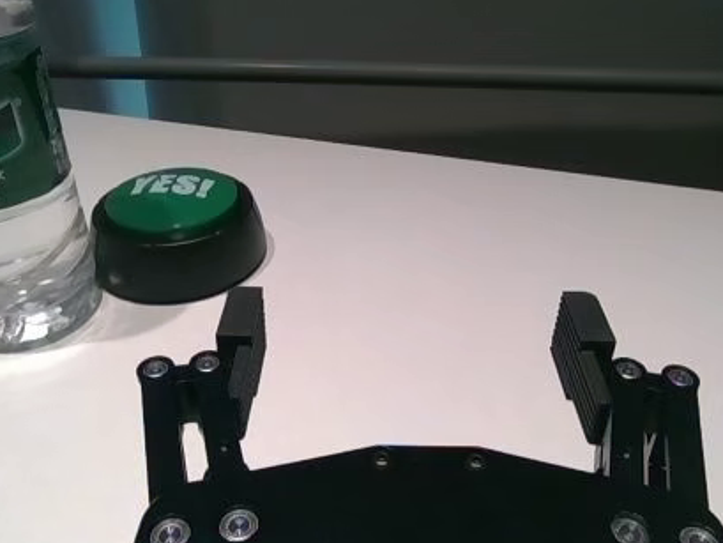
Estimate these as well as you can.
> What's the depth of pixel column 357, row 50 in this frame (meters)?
Pixel column 357, row 50 sits about 0.91 meters away.
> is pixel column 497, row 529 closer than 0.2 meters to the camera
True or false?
True
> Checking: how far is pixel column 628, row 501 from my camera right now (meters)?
Roughly 0.11 meters from the viewpoint.
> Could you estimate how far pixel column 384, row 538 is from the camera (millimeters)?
Roughly 102 millimeters.
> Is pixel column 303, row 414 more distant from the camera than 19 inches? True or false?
False
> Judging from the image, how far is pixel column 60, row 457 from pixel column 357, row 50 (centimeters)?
Roughly 76 centimeters in a straight line.
